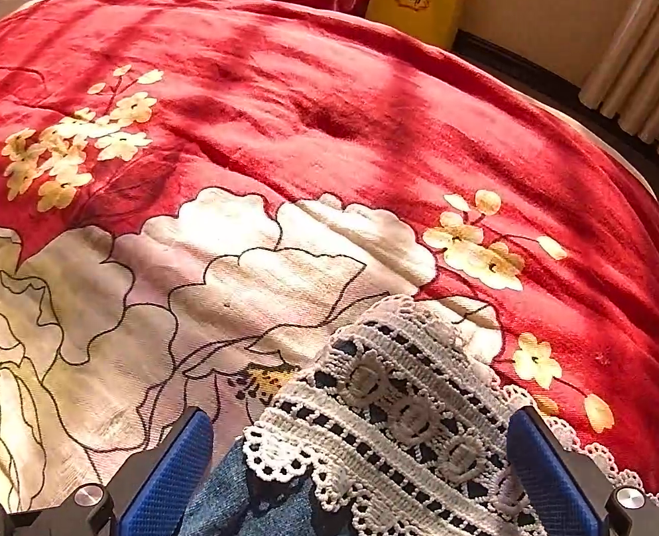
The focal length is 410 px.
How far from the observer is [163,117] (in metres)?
0.196

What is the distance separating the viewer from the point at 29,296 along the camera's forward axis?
13.7 cm

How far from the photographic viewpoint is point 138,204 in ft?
0.524

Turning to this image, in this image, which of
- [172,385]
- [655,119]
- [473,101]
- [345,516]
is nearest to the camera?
[345,516]

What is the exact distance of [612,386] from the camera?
14.2cm

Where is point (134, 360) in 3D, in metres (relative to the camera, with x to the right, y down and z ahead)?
(-0.066, 0.029, 0.123)

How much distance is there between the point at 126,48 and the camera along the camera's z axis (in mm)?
244

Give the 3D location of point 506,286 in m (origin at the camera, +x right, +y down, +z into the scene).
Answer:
(0.076, 0.007, 0.164)

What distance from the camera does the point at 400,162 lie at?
199mm

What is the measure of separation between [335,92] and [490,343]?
159 mm

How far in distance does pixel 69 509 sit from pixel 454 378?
0.343 ft

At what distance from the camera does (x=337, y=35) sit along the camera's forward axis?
10.33 inches

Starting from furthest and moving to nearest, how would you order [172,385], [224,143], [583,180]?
[583,180], [224,143], [172,385]

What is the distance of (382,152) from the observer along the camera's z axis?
20.3 cm

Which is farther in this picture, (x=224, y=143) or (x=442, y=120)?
(x=442, y=120)

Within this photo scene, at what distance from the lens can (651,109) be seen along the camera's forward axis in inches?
35.25

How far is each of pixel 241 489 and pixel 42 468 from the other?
75 millimetres

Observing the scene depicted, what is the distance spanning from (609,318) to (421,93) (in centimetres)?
16.6

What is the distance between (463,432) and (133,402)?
103 millimetres

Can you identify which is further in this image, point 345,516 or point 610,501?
point 345,516

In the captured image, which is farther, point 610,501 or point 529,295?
point 529,295

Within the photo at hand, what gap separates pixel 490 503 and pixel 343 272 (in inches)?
3.83

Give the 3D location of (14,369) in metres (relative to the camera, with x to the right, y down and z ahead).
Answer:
(-0.124, 0.035, 0.120)
